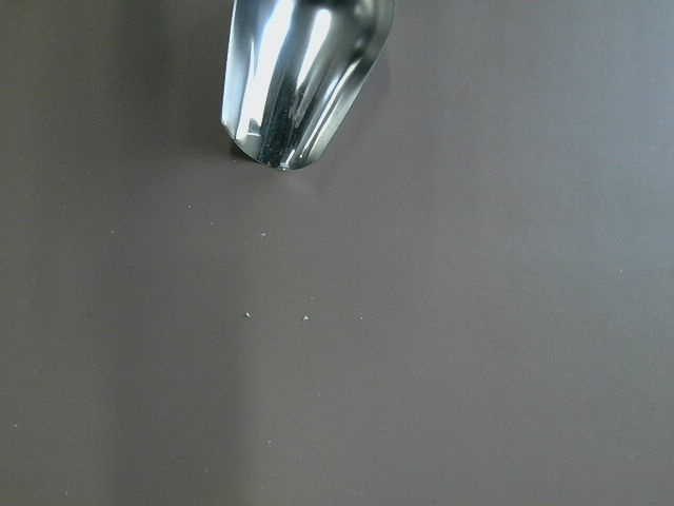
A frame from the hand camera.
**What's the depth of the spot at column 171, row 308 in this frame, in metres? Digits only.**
0.331

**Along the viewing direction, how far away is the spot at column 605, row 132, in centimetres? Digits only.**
34.2

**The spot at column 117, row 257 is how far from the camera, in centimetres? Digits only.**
33.0

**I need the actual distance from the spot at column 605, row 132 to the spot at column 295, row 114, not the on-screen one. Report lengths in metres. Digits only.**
0.217

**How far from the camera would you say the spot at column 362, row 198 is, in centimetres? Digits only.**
33.6

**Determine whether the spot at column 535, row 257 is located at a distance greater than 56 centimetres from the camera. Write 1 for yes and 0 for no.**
0

